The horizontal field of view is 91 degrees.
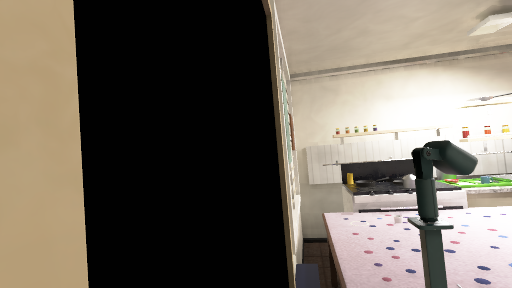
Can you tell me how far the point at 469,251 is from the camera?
1.541m

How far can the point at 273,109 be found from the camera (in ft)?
4.540

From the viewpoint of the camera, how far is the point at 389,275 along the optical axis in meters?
1.337

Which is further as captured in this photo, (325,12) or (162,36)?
(325,12)

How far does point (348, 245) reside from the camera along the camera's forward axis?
1790 mm

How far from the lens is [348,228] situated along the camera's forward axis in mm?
2162

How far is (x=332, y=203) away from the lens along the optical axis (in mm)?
3981

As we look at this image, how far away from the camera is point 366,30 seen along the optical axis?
2798 millimetres

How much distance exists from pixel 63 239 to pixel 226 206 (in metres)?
0.346

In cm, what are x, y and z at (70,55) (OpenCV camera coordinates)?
(-9.9, -4.7, 13.5)

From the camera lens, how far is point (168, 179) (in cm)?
27.6

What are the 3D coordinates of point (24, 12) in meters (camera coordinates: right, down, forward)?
(-0.104, -0.059, 0.114)

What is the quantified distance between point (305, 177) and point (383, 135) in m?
1.342

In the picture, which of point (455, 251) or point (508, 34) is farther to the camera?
point (508, 34)

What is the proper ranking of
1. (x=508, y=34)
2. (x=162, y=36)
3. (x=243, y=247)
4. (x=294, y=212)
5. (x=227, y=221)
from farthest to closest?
1. (x=508, y=34)
2. (x=294, y=212)
3. (x=243, y=247)
4. (x=227, y=221)
5. (x=162, y=36)

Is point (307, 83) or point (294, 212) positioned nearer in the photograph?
point (294, 212)

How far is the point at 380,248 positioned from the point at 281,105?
1.158 metres

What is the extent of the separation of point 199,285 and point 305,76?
13.268 feet

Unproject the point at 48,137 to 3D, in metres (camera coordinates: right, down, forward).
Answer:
(-0.098, -0.003, 0.120)

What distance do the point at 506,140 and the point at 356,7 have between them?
120.20 inches

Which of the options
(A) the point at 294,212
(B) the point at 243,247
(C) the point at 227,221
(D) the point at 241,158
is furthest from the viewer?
(A) the point at 294,212

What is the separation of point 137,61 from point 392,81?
4317 mm

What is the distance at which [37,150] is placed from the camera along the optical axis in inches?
4.50
